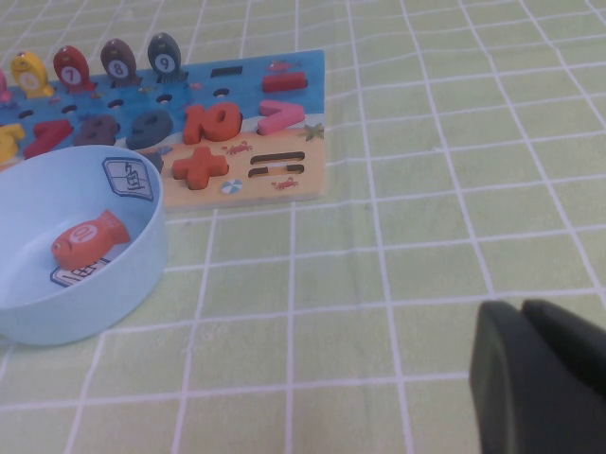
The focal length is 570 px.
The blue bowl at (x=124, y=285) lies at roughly 12 inches from the camera.
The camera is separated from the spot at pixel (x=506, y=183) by 13 inches.
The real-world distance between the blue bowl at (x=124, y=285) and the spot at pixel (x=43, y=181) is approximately 5 inches.
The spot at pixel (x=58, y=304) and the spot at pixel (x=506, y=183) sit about 10 inches from each other.
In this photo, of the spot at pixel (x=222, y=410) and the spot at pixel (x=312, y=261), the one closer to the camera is the spot at pixel (x=222, y=410).
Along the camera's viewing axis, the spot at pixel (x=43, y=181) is 15 inches out.
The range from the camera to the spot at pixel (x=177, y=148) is 17 inches.
